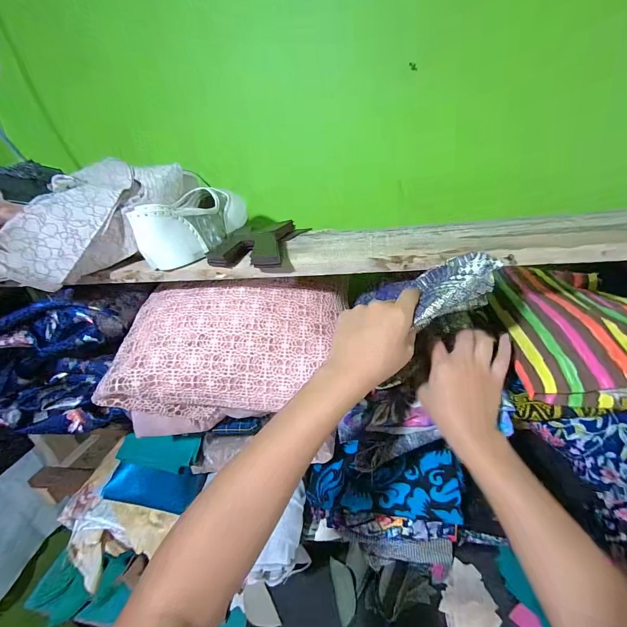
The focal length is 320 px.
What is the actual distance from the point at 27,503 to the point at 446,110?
1.380 metres

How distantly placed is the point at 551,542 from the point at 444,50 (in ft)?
2.865

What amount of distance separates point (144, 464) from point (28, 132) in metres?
0.778

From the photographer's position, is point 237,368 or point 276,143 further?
point 276,143

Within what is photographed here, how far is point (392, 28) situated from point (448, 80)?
0.541 feet

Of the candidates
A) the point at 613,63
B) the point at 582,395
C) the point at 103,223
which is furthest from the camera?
the point at 613,63

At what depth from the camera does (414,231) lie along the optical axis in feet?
1.503

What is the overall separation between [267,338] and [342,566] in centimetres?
60.5

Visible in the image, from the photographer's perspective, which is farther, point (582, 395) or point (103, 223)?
point (103, 223)

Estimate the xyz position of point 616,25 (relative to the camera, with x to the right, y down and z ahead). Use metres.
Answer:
(0.488, -0.464, 0.513)

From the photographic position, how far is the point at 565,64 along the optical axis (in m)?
0.582

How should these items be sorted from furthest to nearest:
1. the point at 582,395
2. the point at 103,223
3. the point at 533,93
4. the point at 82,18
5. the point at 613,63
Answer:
the point at 82,18
the point at 533,93
the point at 613,63
the point at 103,223
the point at 582,395

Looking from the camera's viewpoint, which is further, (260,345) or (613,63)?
(613,63)

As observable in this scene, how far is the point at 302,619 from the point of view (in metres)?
0.634

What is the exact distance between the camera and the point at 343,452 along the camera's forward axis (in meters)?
0.515

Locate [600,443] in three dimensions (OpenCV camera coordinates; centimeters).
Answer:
(30.7, 13.9, 34.1)

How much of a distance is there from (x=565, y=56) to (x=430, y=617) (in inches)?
42.04

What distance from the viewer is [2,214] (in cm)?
35.2

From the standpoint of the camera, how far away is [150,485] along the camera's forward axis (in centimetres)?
52.4

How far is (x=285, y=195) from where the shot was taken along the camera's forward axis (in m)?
0.775

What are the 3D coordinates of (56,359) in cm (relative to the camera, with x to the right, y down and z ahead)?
(-39.5, 7.1, 49.0)

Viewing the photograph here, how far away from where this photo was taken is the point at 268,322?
0.406 metres

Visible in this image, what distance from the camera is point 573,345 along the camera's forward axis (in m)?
0.360
